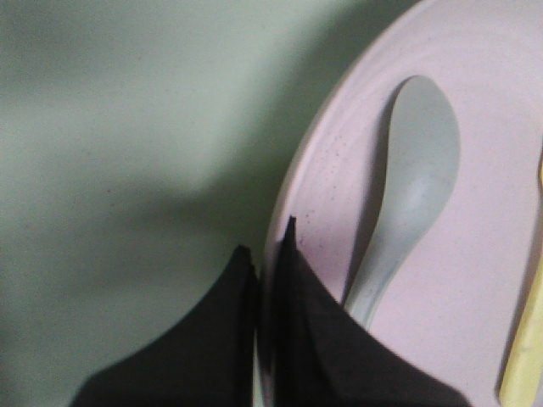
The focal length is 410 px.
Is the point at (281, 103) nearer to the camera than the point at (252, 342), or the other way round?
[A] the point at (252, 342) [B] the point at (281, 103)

[A]

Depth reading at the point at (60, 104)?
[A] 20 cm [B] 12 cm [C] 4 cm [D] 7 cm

[B]

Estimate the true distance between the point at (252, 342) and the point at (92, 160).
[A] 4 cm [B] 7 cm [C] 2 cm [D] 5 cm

[B]

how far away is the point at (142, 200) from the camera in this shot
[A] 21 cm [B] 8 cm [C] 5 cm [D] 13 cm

[D]

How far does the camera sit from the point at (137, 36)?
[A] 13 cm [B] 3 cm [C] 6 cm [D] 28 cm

[A]

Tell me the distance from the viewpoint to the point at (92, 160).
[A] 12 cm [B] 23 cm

[A]

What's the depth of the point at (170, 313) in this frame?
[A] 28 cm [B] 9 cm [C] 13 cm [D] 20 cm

[C]

